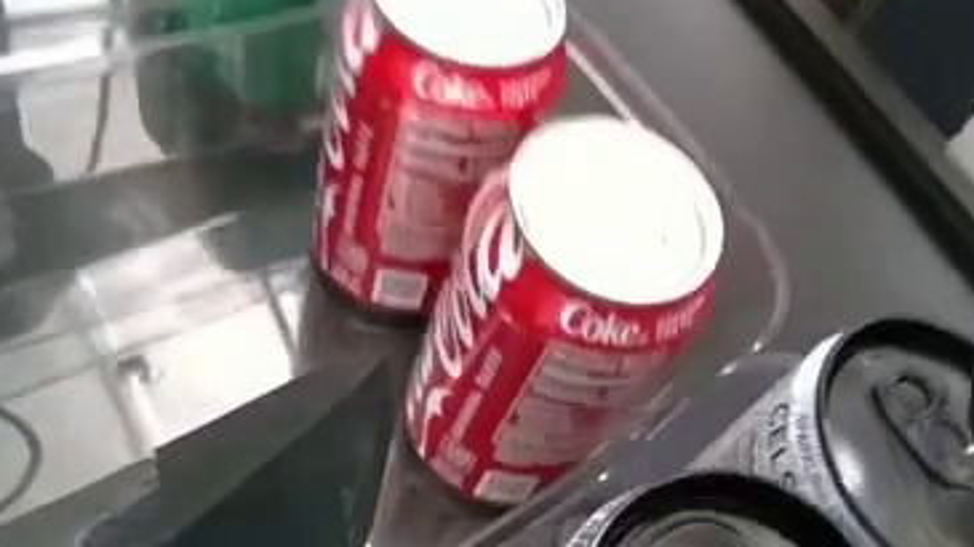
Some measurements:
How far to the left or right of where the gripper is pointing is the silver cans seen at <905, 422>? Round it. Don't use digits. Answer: Right five centimetres.
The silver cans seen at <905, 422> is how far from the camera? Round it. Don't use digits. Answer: Sixteen centimetres.
